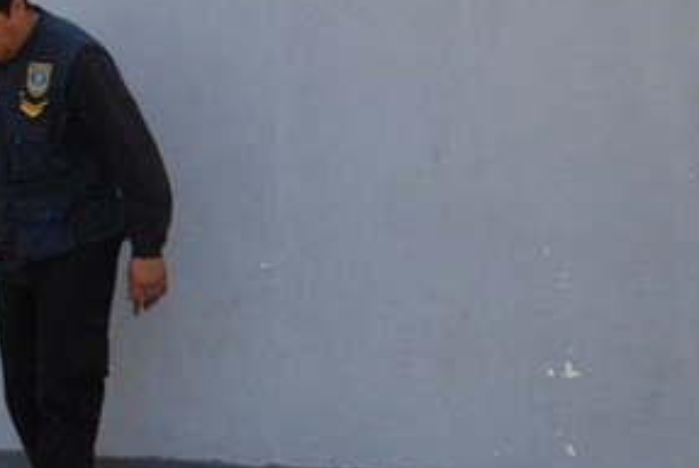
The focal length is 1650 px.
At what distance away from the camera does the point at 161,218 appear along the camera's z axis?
4777mm

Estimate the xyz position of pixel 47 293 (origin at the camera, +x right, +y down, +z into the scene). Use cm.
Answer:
(-89, 18, 486)

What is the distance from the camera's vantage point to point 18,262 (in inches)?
191

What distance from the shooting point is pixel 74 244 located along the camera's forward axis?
483cm

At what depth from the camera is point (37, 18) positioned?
4832 millimetres

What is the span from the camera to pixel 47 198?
190 inches

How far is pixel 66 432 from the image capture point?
4.91 metres

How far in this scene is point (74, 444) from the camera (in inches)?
194

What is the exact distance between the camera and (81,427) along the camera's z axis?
16.2 ft

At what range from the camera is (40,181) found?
15.8 ft
